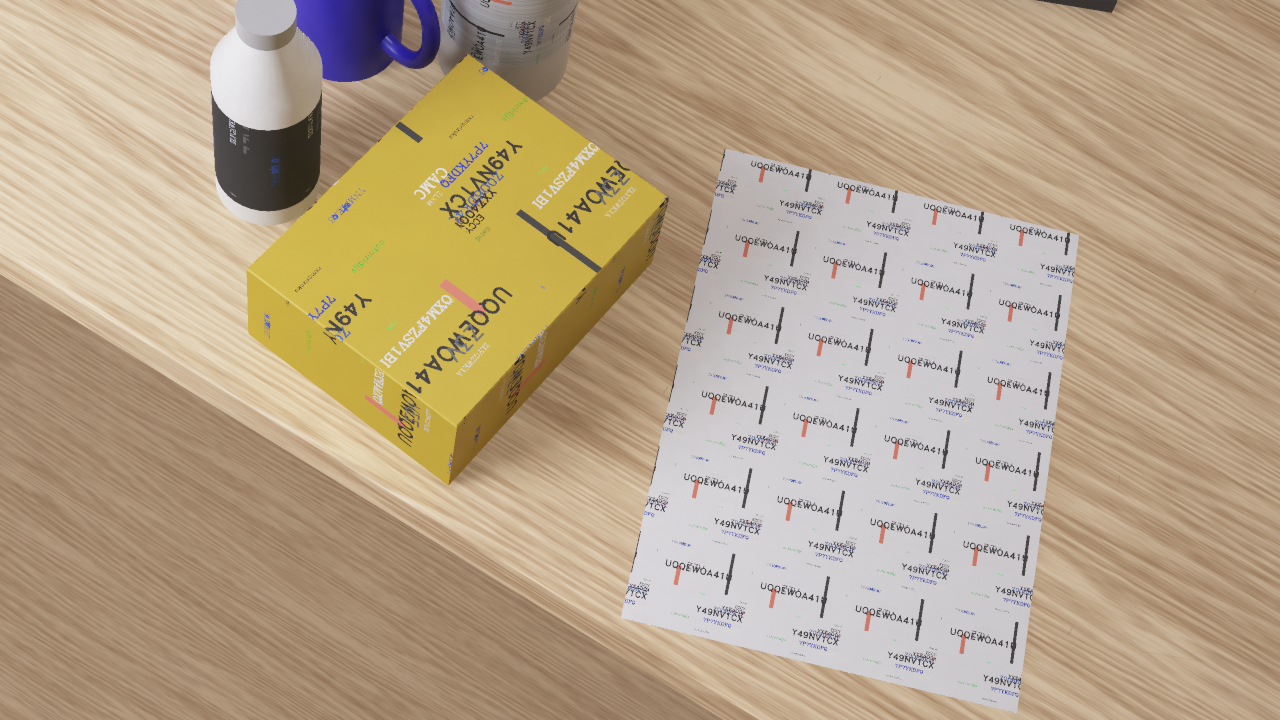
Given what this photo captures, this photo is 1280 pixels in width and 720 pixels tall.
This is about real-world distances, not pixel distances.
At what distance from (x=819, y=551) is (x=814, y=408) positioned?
84 millimetres

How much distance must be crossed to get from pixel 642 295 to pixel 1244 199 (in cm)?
36.8

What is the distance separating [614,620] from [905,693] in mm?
154

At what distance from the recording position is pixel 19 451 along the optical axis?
7.067 ft

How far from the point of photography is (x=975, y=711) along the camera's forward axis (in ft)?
4.004

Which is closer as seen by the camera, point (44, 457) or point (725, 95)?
point (725, 95)

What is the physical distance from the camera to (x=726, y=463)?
126.8 centimetres

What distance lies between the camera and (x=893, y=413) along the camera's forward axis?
50.99 inches

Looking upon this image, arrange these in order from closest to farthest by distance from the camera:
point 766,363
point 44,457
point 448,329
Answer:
point 448,329 → point 766,363 → point 44,457

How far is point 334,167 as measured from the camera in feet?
4.335

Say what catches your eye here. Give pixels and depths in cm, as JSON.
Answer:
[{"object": "bottle", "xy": [266, 114], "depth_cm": 120.2}]

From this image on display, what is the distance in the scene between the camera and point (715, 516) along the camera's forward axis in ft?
4.108

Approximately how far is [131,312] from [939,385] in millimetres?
440

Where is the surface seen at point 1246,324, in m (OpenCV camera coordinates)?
(0.346, -0.020, 1.353)

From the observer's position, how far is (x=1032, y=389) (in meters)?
1.314

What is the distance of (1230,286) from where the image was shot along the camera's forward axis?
53.67 inches

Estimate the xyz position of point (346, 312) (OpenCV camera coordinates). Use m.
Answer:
(-0.148, -0.024, 1.200)

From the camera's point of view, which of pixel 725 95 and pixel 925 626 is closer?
pixel 925 626
